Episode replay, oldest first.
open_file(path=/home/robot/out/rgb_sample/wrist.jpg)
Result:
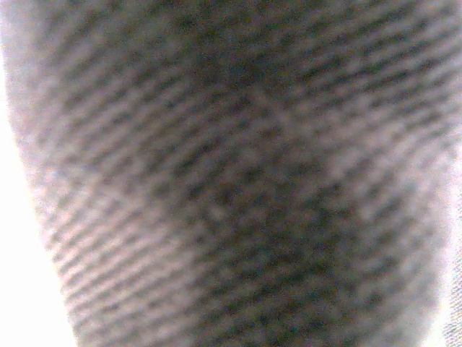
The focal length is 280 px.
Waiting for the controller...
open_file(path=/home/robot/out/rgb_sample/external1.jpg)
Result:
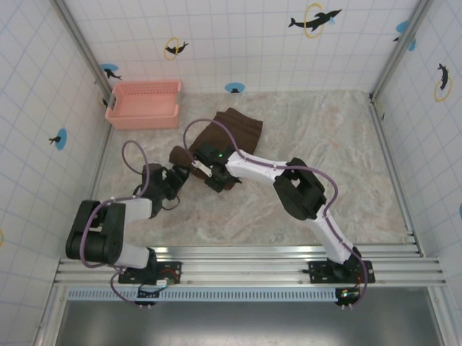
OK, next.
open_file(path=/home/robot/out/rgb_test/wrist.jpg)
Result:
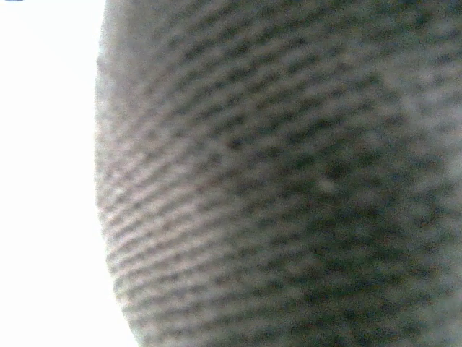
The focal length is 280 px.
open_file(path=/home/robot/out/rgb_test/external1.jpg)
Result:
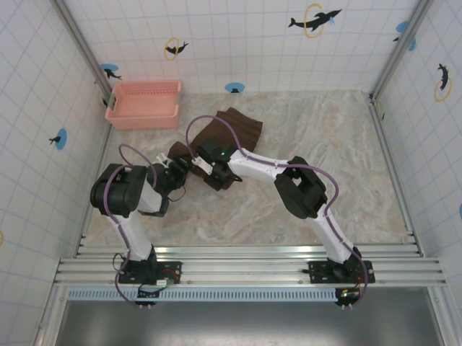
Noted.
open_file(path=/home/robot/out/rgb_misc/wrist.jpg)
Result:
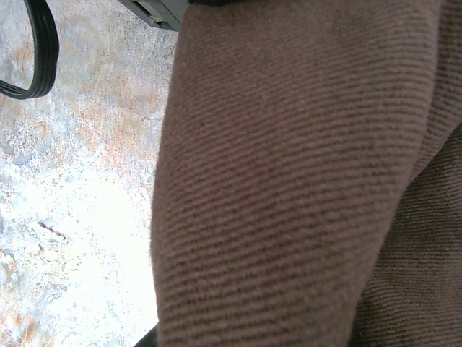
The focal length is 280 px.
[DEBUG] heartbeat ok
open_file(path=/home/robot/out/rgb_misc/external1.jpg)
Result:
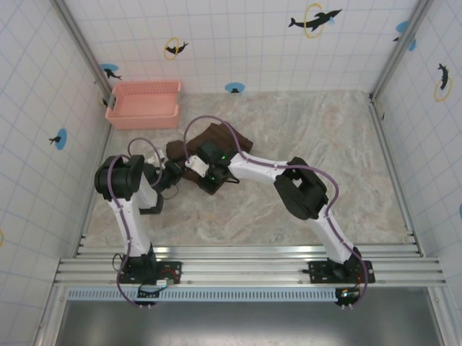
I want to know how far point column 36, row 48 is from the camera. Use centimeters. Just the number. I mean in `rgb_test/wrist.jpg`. 9.4
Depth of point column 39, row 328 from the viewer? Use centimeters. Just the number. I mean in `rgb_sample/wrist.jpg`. 10.0
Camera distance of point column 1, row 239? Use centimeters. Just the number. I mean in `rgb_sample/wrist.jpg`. 9.4
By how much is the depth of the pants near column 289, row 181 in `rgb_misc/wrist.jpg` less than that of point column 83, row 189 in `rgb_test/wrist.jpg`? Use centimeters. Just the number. 5.1
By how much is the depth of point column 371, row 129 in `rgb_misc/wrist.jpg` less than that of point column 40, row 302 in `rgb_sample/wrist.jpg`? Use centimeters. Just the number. 5.1
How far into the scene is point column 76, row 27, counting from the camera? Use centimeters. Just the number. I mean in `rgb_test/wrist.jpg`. 9.4
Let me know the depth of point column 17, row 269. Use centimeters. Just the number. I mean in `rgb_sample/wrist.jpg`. 9.7
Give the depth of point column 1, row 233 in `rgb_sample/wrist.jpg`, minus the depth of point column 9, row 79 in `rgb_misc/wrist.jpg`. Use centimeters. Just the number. -3.9
